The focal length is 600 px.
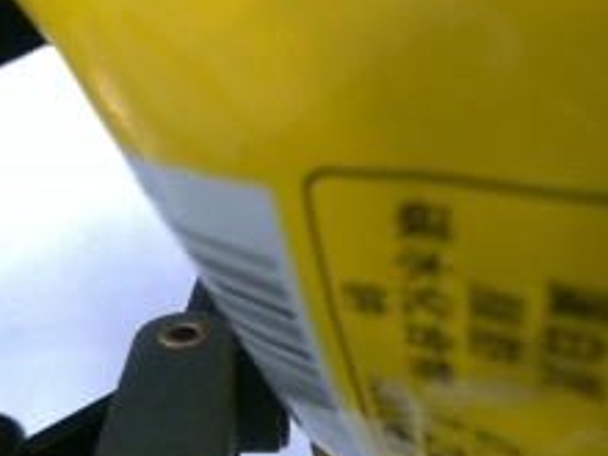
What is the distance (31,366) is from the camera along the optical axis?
0.213m

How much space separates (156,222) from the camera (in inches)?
9.53

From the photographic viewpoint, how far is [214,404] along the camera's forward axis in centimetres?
7.6

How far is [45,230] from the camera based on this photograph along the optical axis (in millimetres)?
256

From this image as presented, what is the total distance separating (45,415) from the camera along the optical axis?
198mm

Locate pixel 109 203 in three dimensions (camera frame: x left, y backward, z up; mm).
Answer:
(83, -257, 11)

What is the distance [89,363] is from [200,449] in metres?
0.153

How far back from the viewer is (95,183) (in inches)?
10.56

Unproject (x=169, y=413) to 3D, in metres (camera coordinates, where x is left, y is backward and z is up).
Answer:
(0.016, -0.074, -0.023)

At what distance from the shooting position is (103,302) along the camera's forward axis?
22.3 cm

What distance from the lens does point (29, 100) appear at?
1.070ft

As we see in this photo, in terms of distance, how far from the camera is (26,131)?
12.14 inches

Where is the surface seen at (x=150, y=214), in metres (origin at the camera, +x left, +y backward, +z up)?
(0.062, -0.246, 0.006)
